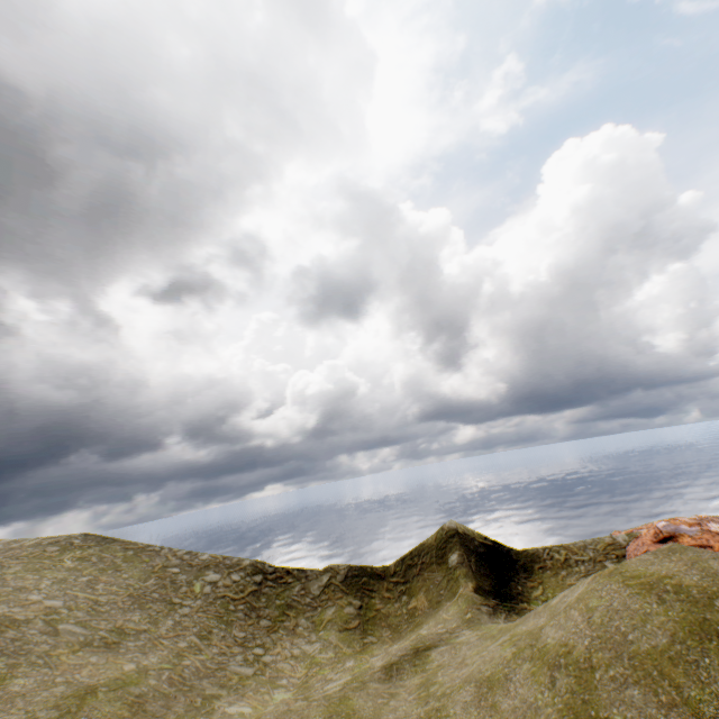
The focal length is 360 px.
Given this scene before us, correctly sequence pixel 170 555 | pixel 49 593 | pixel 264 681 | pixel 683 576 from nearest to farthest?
1. pixel 683 576
2. pixel 264 681
3. pixel 49 593
4. pixel 170 555

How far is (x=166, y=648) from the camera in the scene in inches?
730

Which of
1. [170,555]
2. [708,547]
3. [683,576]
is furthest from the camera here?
[170,555]

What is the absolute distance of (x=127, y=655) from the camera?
54.6 feet

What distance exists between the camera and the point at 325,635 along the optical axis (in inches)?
896

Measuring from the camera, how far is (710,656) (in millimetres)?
7055

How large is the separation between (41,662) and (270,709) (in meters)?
9.84

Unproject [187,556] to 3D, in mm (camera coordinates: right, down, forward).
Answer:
(-13896, 15888, 28969)

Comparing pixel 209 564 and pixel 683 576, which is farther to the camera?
pixel 209 564

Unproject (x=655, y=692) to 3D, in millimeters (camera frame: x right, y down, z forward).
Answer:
(5774, 6497, 7012)

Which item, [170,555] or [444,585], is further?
[170,555]

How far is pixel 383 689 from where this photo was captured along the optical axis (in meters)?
13.2

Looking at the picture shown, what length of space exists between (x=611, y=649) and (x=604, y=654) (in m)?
0.19

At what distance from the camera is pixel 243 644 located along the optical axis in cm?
2120

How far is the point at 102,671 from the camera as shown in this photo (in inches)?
578

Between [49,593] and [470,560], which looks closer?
[49,593]

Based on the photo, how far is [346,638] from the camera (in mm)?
22453

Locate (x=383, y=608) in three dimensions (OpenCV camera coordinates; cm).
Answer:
(169, 1745, 2520)

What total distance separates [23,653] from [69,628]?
3092mm

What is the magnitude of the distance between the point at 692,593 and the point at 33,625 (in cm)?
2539

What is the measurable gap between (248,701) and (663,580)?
16.8 m

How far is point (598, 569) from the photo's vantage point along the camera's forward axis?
25.3 meters

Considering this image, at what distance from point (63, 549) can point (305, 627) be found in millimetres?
19495
